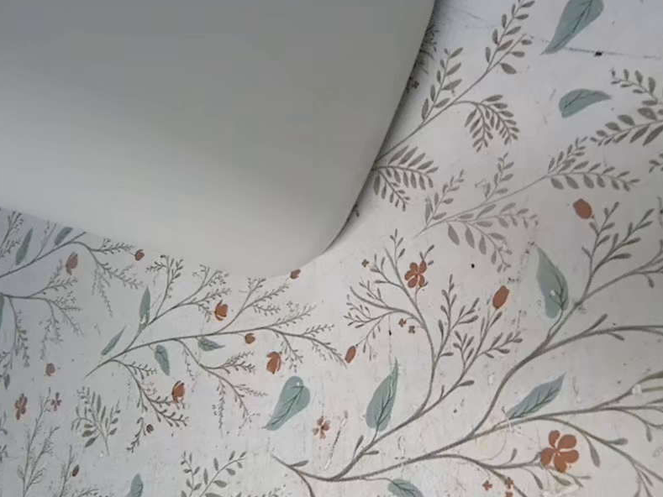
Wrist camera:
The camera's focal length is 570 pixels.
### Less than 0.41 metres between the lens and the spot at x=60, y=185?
yes

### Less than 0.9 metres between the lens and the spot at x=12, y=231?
yes

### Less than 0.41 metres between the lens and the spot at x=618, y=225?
yes

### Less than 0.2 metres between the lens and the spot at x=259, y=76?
no

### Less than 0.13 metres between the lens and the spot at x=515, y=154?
no

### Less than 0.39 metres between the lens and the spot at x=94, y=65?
yes

